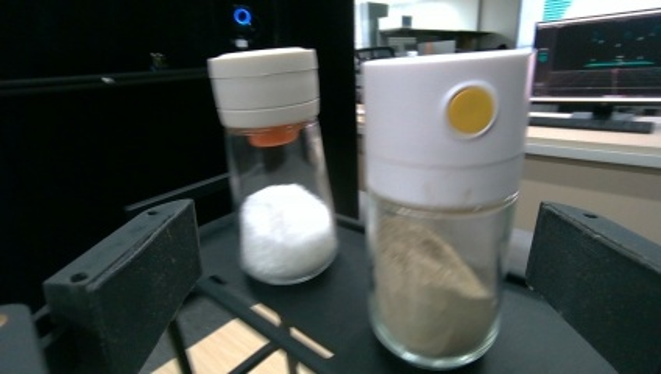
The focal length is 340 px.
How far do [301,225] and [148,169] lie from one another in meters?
1.140

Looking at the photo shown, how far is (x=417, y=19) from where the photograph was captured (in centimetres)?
508.2

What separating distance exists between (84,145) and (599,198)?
5.767 feet

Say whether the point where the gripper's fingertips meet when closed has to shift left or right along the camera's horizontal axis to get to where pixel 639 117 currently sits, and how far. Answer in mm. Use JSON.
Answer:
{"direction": "right", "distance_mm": 1330}

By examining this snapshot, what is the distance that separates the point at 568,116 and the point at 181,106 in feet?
5.760

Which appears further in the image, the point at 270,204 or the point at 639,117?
the point at 639,117

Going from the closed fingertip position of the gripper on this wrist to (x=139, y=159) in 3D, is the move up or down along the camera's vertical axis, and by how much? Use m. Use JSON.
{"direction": "up", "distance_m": 0.106}

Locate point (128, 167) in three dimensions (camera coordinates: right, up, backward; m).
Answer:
(-0.672, 0.070, -1.130)

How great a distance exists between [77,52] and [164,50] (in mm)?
258

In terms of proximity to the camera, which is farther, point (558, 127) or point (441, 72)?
point (558, 127)

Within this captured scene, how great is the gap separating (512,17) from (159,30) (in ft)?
16.567

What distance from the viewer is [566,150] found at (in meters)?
1.230

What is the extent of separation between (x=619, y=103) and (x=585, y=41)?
0.328 meters

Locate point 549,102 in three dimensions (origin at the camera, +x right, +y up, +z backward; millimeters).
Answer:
(1100, 431, -1674)

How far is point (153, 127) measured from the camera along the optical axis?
3.837ft

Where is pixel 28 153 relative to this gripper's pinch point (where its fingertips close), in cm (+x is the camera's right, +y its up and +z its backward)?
(-85.9, 10.7, -84.0)

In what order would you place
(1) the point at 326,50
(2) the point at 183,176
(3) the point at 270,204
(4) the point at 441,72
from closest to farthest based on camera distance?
(4) the point at 441,72
(3) the point at 270,204
(1) the point at 326,50
(2) the point at 183,176

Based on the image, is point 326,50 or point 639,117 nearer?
point 326,50

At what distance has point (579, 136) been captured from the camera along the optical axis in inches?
51.10

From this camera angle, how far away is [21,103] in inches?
36.69

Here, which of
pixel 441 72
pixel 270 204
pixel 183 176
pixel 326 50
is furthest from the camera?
pixel 183 176

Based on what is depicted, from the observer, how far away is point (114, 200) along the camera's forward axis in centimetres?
112.0

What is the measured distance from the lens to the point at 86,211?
3.517 ft

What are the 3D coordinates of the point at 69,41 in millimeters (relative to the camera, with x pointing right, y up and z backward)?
(-777, 441, -1006)

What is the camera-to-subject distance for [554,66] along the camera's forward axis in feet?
5.383

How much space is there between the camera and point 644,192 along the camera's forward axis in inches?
44.74

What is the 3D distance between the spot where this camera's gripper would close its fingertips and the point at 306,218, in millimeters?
110
